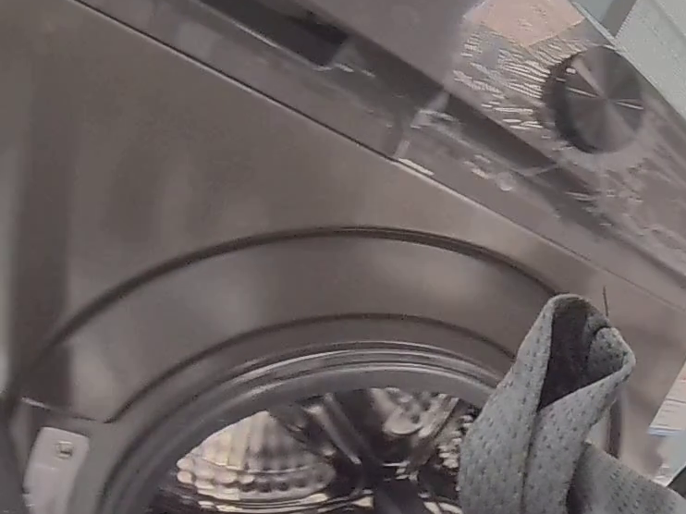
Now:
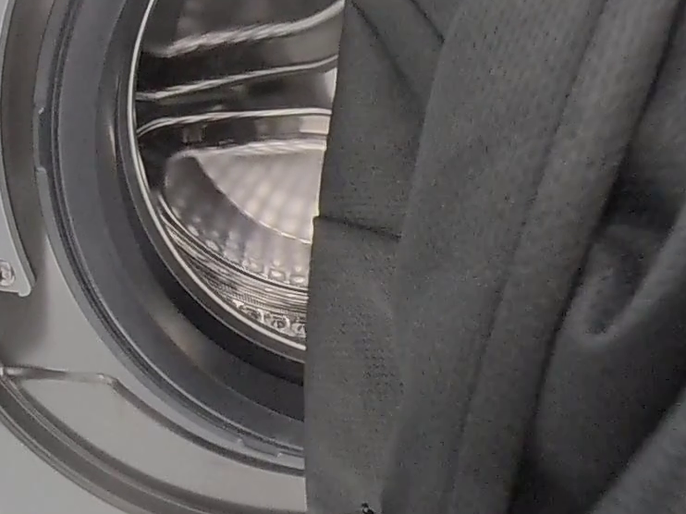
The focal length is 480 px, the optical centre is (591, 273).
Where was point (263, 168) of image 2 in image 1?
hidden
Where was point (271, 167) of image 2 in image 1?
hidden
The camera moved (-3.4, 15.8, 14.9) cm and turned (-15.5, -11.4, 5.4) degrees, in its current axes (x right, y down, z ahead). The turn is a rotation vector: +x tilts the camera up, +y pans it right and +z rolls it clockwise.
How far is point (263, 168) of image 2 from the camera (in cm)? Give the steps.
Match in image 1: hidden, so can't triangulate
Estimated depth ≈ 38.4 cm
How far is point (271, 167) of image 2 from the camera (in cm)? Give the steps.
Match in image 1: hidden, so can't triangulate
Estimated depth ≈ 38.7 cm
